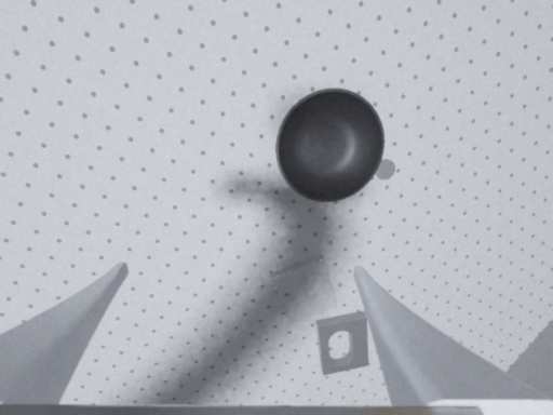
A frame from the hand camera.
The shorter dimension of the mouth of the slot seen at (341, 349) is 34 mm.
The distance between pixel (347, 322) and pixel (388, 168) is 211 mm.
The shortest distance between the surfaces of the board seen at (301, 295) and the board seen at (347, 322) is 18 mm.
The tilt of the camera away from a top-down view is 19°.
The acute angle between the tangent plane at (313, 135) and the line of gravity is 90°.
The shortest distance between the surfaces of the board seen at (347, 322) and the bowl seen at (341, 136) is 179 mm.
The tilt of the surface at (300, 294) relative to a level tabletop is 0°.
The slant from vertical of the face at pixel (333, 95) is 33°.
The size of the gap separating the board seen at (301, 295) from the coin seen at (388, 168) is 120 mm.
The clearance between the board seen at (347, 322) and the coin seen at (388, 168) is 188 mm.
